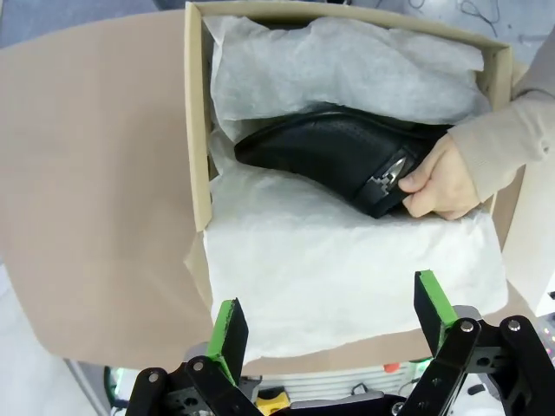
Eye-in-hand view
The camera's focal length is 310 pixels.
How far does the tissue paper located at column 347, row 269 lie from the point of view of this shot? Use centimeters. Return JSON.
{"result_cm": 30.4}
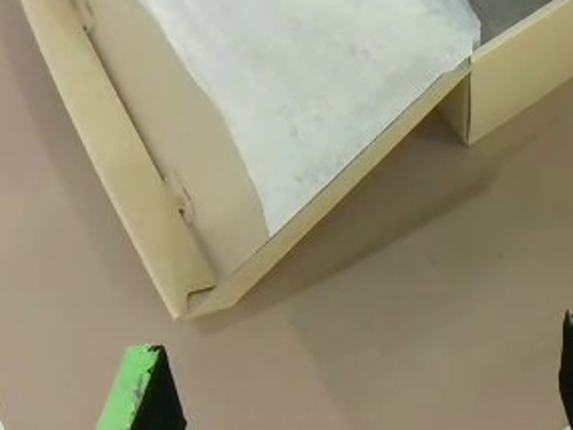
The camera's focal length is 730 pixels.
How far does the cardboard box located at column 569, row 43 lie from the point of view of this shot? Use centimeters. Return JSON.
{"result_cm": 38.6}
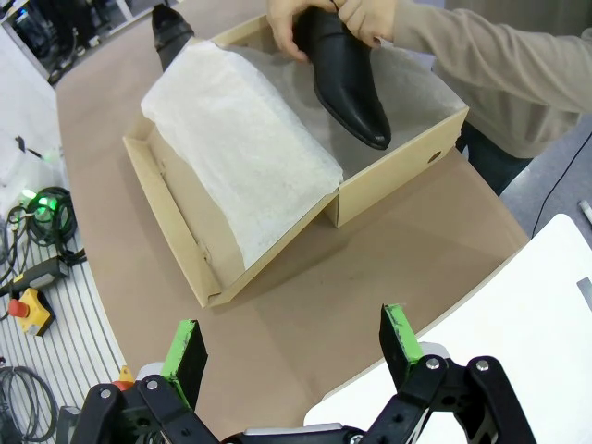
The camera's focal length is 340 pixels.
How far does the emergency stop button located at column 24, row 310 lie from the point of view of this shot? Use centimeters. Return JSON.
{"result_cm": 52.8}
